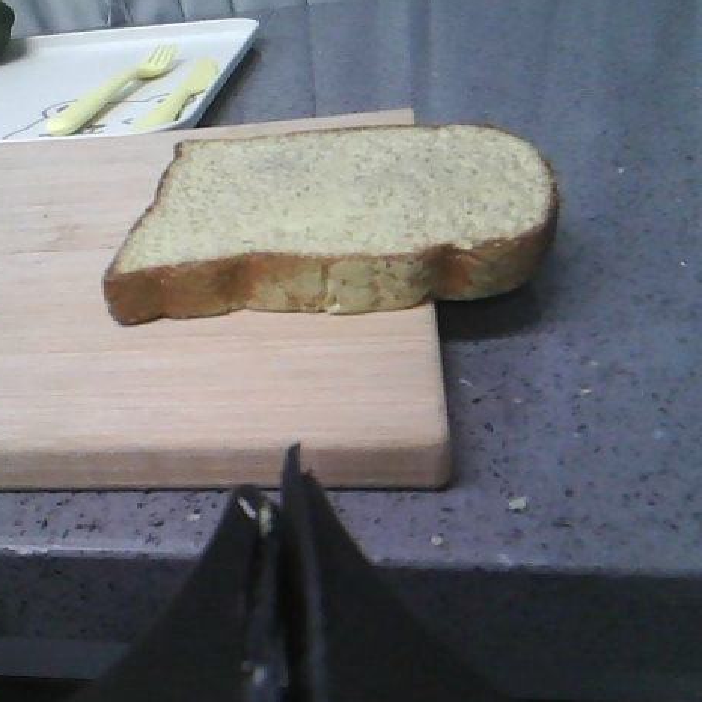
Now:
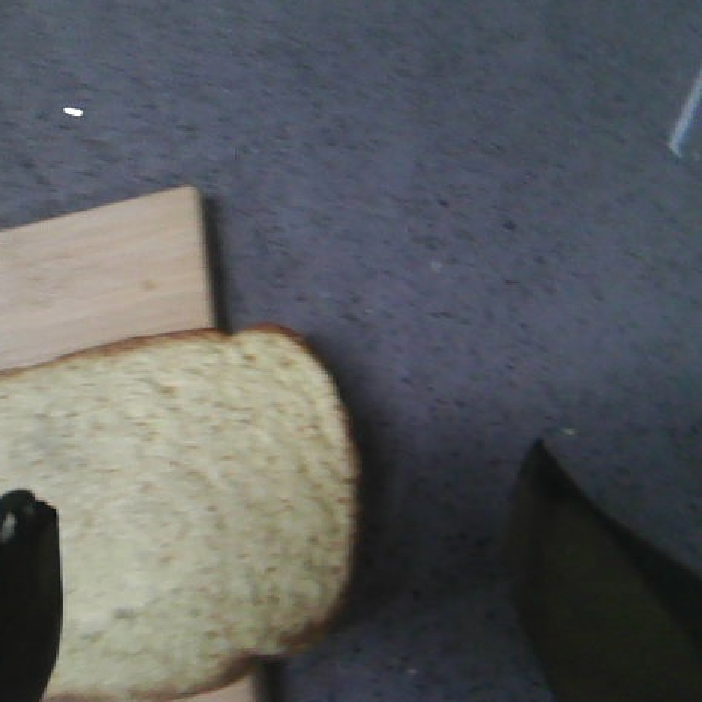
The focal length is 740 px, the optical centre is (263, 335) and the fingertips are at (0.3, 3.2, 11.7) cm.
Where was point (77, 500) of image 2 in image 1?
[299, 182]
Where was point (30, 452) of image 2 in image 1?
[265, 164]
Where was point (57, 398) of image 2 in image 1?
[292, 146]
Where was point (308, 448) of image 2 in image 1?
[507, 170]
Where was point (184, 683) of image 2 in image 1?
[378, 253]
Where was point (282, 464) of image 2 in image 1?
[484, 174]
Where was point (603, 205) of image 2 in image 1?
out of view
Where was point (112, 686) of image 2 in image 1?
[311, 251]
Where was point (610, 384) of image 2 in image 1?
out of view
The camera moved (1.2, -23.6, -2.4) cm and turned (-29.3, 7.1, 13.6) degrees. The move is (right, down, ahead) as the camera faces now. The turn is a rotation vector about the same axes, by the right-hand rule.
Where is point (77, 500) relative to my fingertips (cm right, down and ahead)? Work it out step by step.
Match in image 1: (299, 182)
Lens distortion: small
With the camera's turn undone = (299, 182) rotated by (29.3, -7.1, -13.6) degrees = (99, -300)
Disparity in y = -300 - 500 = -800 px
Pixels from centre = -300 - 335 = -635 px
Depth = (focal length · move down - pixels from centre · move ahead) / disparity = (740 · (-23.6) - (-635) · (-2.4)) / (-800) = (-17464 - 1524) / (-800) = -18988 / (-800) = 23.7 cm
Right of the camera = (x - centre x) · depth / focal length = (77 - 263) · 23.7 / 740 = -6.0 cm
Down from the camera = (y - centre y) · depth / focal length = (500 - 335) · 23.7 / 740 = 5.3 cm
Offset = (right, down, depth) - fingertips = (-6.0, 5.3, 23.7) - (0.3, 3.2, 11.7) = (-6.3, 2.1, 12.0) cm
Would the fingertips close on that exact spot? no
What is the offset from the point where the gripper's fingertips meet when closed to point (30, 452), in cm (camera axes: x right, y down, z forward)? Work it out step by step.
Match in image 1: (265, 164)
Lens distortion: small
With the camera's turn undone = (265, 164) rotated by (29.3, -7.1, -13.6) degrees = (48, -321)
Disparity in y = -321 - 452 = -773 px
Pixels from centre = -321 - 335 = -656 px
Depth = (focal length · move down - pixels from centre · move ahead) / disparity = (740 · (-23.6) - (-656) · (-2.4)) / (-773) = (-17464 - 1574.4) / (-773) = -19038.4 / (-773) = 24.6 cm
Right of the camera = (x - centre x) · depth / focal length = (30 - 263) · 24.6 / 740 = -7.7 cm
Down from the camera = (y - centre y) · depth / focal length = (452 - 335) · 24.6 / 740 = 3.9 cm
Offset = (right, down, depth) - fingertips = (-7.7, 3.9, 24.6) - (0.3, 3.2, 11.7) = (-8.0, 0.7, 12.9) cm
Would the fingertips close on that exact spot? no
